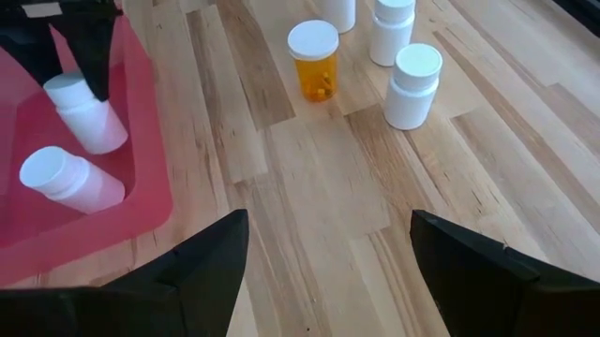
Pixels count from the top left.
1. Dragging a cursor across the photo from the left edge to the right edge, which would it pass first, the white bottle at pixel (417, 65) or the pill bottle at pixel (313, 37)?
The pill bottle.
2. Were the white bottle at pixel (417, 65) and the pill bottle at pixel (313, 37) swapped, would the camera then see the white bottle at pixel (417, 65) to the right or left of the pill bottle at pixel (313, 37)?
Left.
